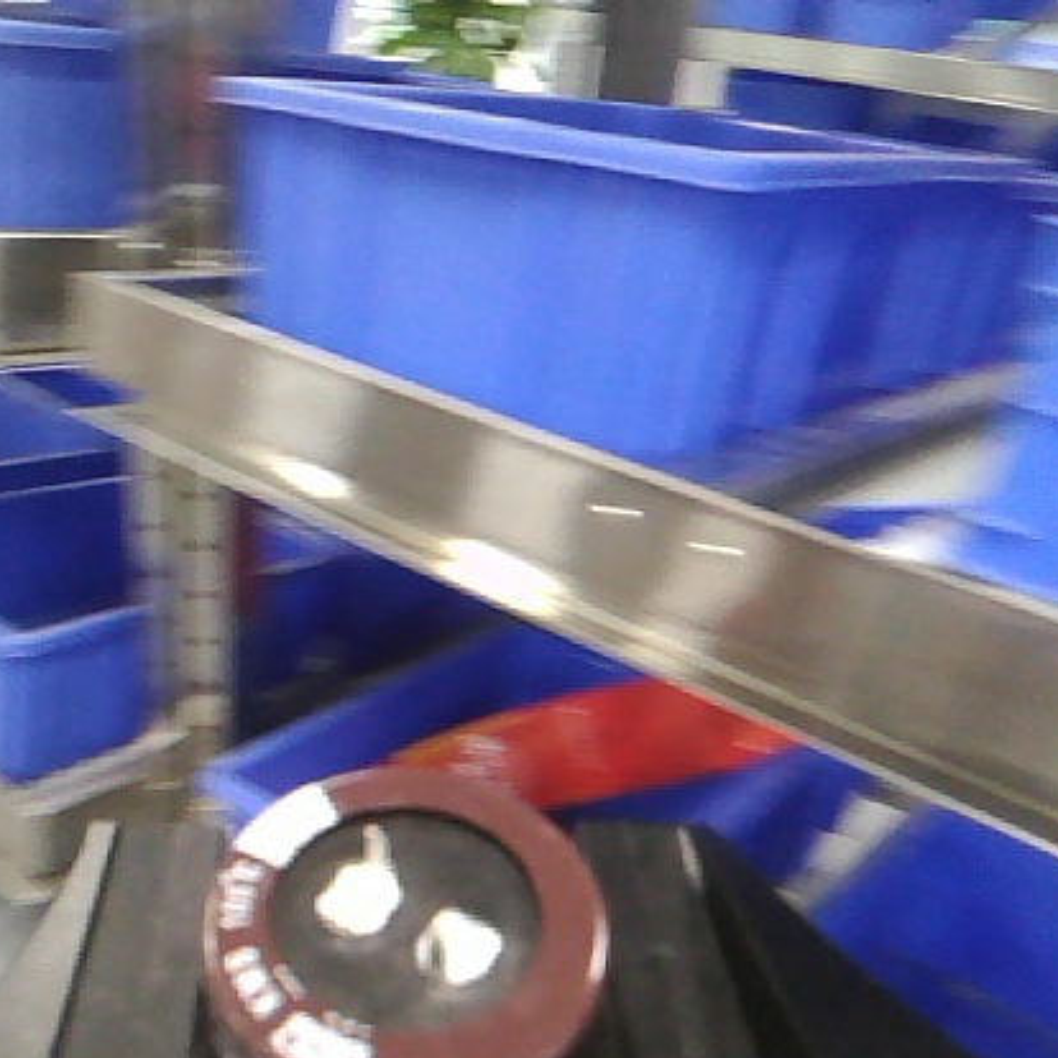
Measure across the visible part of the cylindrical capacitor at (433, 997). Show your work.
Actual span ≈ 2.9 cm
Edges: (210, 997), (596, 997)
Apparent span = 596 − 210 = 386 px
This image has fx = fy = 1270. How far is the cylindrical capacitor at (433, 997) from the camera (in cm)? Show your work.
Distance = focal length × actual span / apparent span = 1270 × 2.9 / 386 = 9.5 cm
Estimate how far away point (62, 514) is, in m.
1.593
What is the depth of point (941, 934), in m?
1.121
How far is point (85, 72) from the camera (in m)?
1.021
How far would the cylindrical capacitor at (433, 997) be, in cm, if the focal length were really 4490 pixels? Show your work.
Distance = focal length × actual span / apparent span = 4490 × 2.9 / 386 = 33.7 cm
